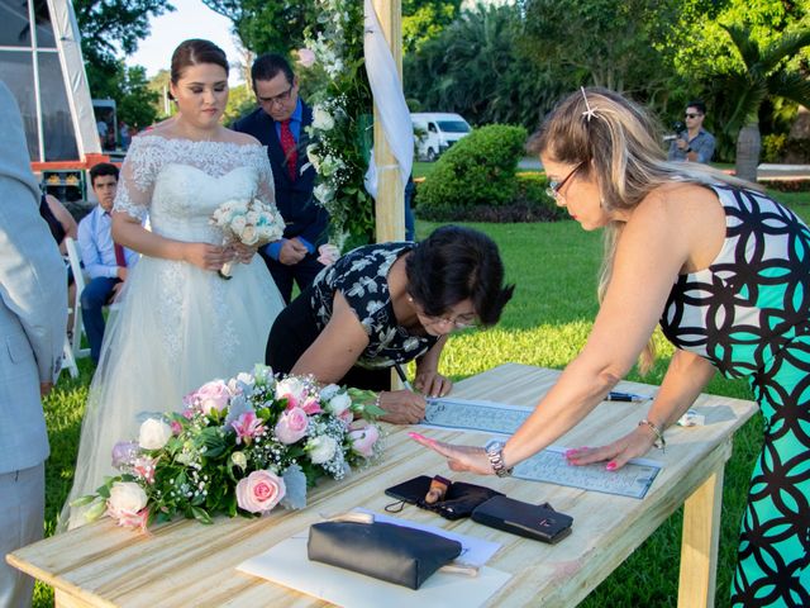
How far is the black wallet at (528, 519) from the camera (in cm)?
189.3
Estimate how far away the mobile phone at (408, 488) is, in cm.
207.8
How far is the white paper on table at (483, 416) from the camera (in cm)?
274.6
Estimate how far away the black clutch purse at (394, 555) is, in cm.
165.0
